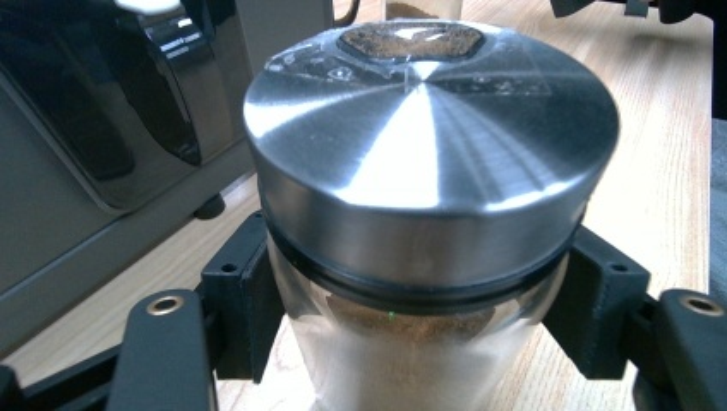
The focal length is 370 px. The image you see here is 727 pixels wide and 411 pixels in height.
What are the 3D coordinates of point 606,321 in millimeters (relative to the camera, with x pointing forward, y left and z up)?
(71, -46, -22)

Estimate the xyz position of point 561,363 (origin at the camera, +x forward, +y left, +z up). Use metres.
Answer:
(0.139, -0.074, -0.059)

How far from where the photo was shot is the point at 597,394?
130mm

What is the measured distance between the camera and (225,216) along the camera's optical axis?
0.186 meters

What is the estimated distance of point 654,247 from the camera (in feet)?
0.570

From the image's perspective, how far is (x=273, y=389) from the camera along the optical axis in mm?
134

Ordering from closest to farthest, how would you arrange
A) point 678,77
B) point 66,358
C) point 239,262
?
1. point 239,262
2. point 66,358
3. point 678,77

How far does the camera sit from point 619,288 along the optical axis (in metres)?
0.069

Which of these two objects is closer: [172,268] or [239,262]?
[239,262]

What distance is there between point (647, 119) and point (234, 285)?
0.995 feet

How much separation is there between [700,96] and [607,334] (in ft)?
1.030

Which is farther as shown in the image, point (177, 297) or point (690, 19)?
point (690, 19)

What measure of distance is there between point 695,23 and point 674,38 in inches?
2.47

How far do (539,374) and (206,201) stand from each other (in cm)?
16.7

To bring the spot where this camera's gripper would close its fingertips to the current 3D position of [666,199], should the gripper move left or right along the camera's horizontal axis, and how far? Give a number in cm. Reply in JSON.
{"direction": "right", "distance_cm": 15.4}

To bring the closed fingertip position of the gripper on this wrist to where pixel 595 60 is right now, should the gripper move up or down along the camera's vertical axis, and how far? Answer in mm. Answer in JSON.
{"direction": "up", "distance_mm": 139}

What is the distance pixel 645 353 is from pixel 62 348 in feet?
0.575

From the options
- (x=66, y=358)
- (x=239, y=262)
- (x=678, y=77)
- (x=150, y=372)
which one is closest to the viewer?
(x=150, y=372)

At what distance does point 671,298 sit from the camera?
0.064 m

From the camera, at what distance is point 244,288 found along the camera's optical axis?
7.0 cm

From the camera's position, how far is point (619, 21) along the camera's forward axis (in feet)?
1.347

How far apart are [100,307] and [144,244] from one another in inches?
1.28

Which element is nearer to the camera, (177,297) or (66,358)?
(177,297)

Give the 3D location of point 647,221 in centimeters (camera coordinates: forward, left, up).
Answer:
(18.6, -14.3, -0.8)

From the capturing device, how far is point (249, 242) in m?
0.079

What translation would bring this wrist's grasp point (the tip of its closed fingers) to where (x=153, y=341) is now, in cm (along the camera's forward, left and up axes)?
(-5.6, 4.3, -1.4)

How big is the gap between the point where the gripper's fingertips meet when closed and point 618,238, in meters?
0.130
